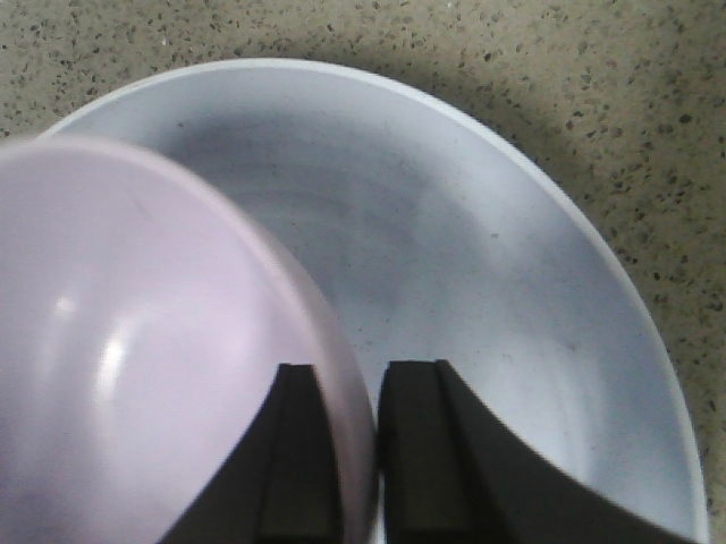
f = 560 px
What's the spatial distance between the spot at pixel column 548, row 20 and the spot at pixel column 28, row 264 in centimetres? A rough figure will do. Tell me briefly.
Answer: Approximately 16 cm.
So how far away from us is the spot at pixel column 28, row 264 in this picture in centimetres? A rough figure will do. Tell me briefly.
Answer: It's roughly 15 cm from the lens.
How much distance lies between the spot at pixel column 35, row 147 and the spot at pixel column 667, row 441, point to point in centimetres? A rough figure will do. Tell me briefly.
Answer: Around 15 cm, point to point.
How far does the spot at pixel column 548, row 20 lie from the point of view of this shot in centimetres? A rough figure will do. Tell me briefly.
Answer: The depth is 17 cm.
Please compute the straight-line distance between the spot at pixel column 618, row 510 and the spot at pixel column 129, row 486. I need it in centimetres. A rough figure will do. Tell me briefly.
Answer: Just about 14 cm.
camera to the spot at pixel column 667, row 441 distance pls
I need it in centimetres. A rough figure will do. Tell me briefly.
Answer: Roughly 12 cm.
